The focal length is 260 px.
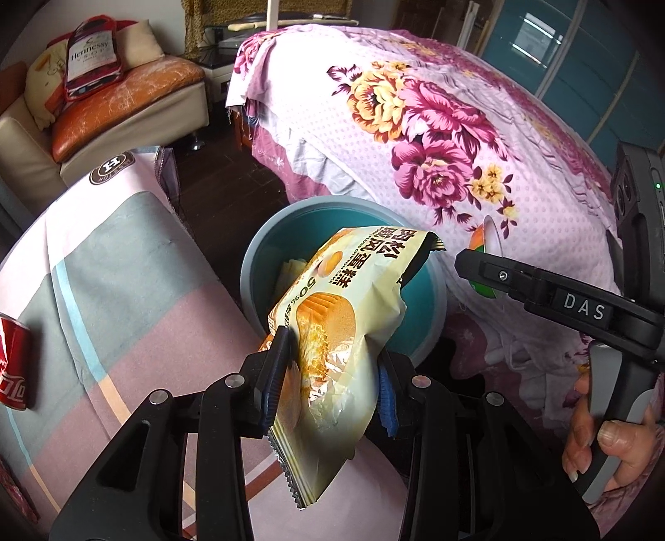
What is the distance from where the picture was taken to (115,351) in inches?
5.95

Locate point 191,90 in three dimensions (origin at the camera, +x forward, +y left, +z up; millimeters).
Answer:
(674, 496, 668)

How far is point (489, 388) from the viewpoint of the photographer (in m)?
0.498

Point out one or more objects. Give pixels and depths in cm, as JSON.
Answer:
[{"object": "striped pink-and-grey cloth", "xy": [124, 283], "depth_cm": 17.8}, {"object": "pink floral bedspread", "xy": [437, 124], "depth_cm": 28.2}]

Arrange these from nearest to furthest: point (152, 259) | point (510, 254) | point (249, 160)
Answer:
point (152, 259) < point (510, 254) < point (249, 160)

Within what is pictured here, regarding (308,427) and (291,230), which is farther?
(291,230)

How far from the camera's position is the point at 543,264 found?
0.824ft

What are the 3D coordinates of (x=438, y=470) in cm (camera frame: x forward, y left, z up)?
(4.1, -2.6, -4.6)

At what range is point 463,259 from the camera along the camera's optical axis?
14.5 cm

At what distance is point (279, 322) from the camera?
124 mm

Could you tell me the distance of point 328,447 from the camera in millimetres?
84

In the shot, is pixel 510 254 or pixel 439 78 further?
pixel 439 78

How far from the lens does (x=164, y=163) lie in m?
0.332

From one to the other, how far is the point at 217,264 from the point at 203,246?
0.092 metres

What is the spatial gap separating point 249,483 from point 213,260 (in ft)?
2.335

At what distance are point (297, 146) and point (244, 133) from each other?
1.268 ft

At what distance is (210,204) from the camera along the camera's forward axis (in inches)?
33.08

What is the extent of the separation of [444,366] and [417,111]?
529mm
